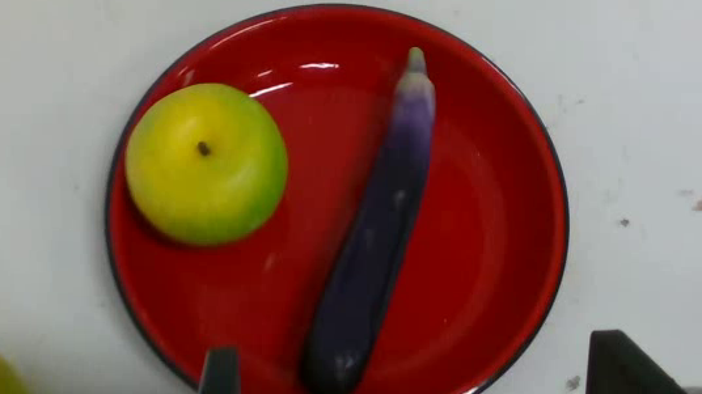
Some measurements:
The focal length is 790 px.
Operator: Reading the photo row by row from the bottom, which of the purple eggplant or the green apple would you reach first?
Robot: the purple eggplant
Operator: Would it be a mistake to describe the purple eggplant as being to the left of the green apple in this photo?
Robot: yes
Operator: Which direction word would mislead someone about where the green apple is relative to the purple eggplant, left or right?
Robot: right
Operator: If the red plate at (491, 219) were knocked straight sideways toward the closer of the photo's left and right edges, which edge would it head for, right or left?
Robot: right
